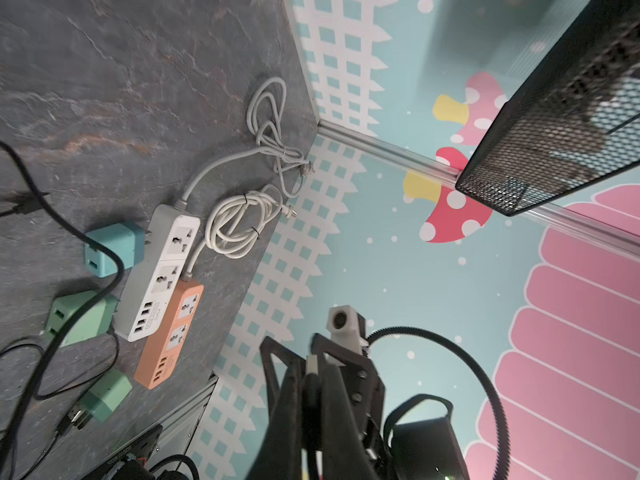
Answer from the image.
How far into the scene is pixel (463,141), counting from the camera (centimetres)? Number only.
59.3

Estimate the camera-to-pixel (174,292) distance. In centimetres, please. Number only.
38.4

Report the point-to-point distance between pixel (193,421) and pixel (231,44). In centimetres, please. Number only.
79.6

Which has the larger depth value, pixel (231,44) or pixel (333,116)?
pixel (333,116)

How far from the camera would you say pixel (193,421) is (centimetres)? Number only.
69.6

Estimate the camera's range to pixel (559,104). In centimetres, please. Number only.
20.7

